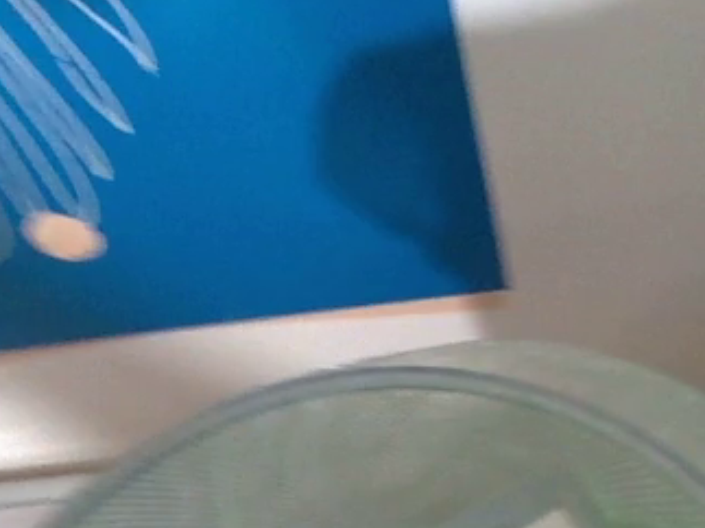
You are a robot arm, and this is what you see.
delta depth the spot at pixel (16, 330) vs the spot at pixel (424, 396)?

26.9 centimeters.

Find the depth of the spot at pixel (431, 166).

42.0 centimeters.

Find the depth of the spot at pixel (577, 513).

24.9 centimeters.

Is the spot at pixel (407, 306) further away from the camera than the spot at pixel (173, 132)?

Yes.

Where along the depth axis is the spot at pixel (662, 42), counting from the camera?

35.6 centimeters.

